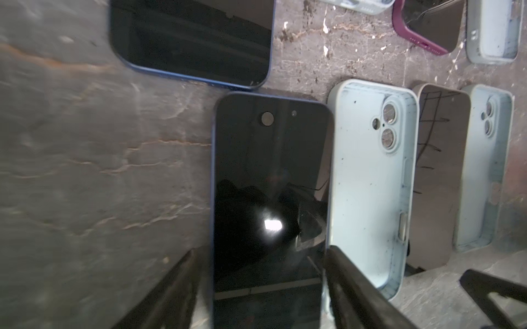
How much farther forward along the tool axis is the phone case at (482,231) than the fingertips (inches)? 3.2 in
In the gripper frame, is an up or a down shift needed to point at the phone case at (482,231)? Down
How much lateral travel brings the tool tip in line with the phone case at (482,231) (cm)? Right by 24.2 cm
